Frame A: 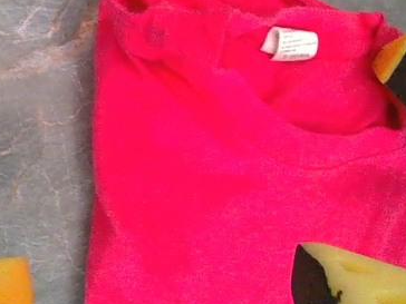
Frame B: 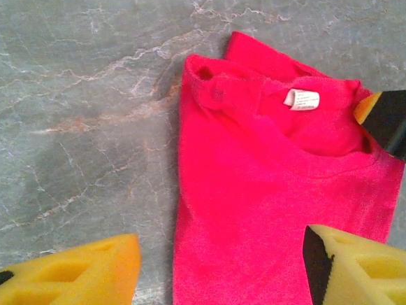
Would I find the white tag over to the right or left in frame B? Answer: right
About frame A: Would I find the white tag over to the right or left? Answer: right
